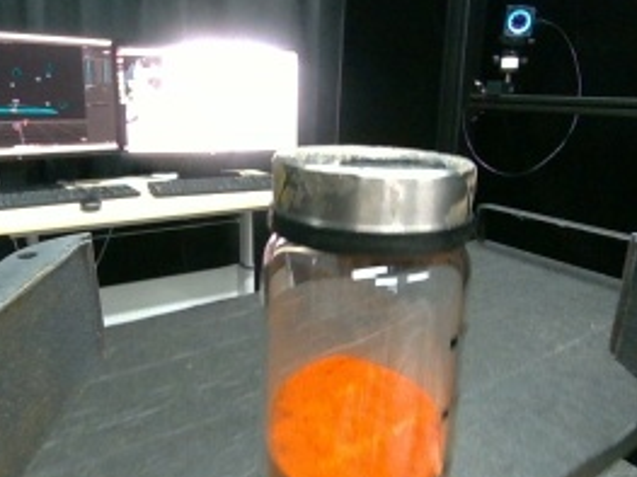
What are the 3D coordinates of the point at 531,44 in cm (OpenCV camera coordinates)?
(51.6, -47.1, 127.4)

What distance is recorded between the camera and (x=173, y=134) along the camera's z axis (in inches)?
65.79

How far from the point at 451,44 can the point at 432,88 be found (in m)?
0.16

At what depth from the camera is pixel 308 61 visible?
2.06 meters

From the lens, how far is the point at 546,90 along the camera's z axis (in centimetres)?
125.6

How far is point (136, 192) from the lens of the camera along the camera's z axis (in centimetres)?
148.1

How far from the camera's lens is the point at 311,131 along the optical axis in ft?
6.97

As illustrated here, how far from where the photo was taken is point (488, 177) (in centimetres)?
137.7

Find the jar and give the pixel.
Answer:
[366, 332]

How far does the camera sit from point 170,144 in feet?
5.49

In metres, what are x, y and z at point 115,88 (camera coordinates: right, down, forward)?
(-0.617, -0.455, 1.560)

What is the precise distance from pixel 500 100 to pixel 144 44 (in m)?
1.05

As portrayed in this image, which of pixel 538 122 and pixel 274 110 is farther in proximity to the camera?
pixel 274 110

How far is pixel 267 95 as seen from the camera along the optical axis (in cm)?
180.1

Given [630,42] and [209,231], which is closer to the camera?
[630,42]

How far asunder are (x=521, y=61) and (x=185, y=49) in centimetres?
100.0

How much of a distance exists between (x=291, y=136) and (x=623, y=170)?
3.585 ft

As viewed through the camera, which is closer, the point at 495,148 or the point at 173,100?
the point at 495,148
